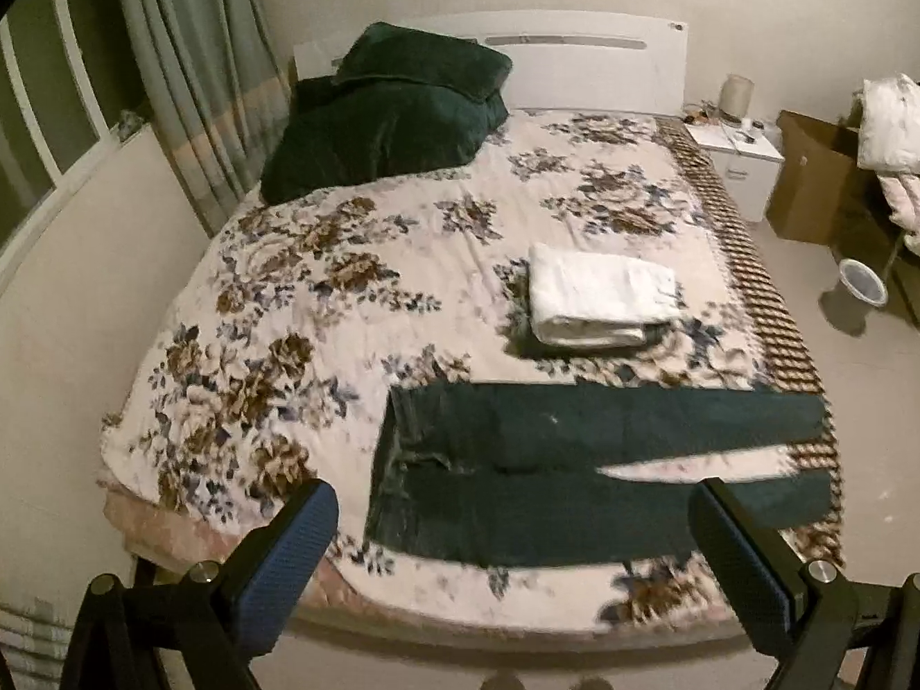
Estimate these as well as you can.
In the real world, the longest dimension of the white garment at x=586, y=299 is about 0.3 m.
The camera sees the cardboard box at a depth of 1.4 m.
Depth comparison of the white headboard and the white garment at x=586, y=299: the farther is the white headboard.
